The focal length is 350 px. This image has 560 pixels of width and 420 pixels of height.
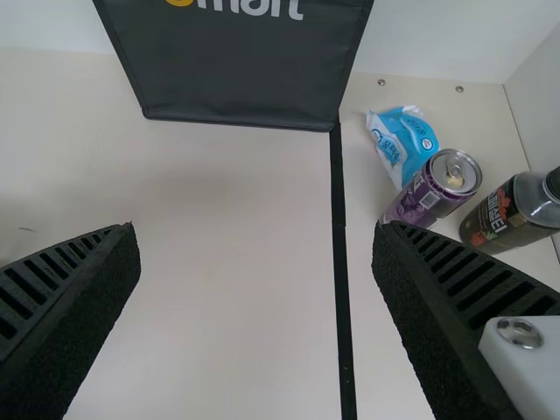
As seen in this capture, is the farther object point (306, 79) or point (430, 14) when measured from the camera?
point (430, 14)

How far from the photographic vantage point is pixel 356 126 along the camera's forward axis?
546 millimetres

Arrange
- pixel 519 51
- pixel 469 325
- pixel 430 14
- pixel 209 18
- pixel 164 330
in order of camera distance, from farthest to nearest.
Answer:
1. pixel 519 51
2. pixel 430 14
3. pixel 164 330
4. pixel 209 18
5. pixel 469 325

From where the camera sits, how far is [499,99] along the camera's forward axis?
1.948ft

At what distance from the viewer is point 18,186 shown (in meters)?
0.463

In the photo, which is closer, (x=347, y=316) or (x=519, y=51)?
(x=347, y=316)

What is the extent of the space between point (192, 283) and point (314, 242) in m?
0.165

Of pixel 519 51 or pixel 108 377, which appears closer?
pixel 108 377

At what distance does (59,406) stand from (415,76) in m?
0.661

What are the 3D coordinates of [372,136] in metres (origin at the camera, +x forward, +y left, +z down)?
(0.511, -0.136, -0.109)

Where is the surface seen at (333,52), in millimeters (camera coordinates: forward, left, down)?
(409, -63, -187)

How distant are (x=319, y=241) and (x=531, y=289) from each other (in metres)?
0.387

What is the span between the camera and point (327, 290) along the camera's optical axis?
434 millimetres

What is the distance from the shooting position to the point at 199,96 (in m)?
0.479

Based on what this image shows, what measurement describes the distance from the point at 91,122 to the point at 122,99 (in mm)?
60

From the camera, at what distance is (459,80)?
60.5 centimetres

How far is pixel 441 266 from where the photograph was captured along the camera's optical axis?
0.293 feet

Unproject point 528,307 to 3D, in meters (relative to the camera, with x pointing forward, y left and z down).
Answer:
(0.070, -0.051, 0.020)

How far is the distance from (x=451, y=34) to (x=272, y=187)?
36.7 centimetres

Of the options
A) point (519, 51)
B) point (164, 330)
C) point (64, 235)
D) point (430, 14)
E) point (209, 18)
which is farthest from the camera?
point (519, 51)

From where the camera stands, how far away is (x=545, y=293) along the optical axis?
0.072 m

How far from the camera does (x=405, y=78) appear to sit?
598 mm

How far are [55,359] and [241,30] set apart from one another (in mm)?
391
